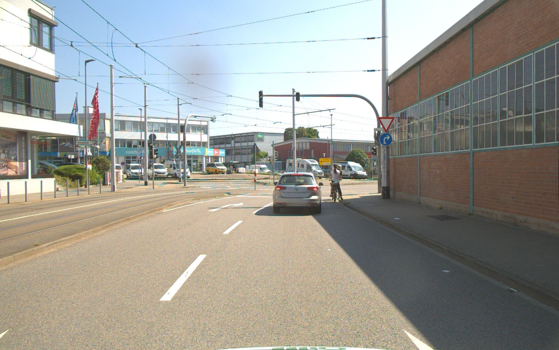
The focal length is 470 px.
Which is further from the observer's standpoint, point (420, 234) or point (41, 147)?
point (41, 147)

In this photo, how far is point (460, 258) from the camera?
27.2 ft

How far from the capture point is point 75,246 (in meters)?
9.64

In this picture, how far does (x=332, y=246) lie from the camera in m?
9.76

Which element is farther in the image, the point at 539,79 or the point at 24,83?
the point at 24,83

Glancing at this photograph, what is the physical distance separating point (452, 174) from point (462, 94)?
257 cm

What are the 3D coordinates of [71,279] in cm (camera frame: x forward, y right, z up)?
(664, -300, -145)

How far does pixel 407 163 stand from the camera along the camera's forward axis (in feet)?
67.2

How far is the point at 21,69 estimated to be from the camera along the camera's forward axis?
27.4m

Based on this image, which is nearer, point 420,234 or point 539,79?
point 420,234

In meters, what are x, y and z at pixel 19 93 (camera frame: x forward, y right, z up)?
(31.00, -17.45, 4.95)

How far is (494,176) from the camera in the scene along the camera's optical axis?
12410 millimetres

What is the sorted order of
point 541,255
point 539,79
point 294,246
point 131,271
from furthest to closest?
point 539,79
point 294,246
point 541,255
point 131,271

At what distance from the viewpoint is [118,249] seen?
30.2 ft

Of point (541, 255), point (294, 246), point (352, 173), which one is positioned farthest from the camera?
point (352, 173)

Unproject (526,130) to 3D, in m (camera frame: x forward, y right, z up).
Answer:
(10.85, 5.60, 0.91)

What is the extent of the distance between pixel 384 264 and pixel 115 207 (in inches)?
535

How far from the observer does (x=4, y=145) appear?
2641 centimetres

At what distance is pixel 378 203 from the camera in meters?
20.1

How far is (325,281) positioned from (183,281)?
79.4 inches

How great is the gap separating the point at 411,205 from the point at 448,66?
5.30 metres

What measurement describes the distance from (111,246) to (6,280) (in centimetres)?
297

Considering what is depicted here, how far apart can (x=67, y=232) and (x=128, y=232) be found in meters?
1.44
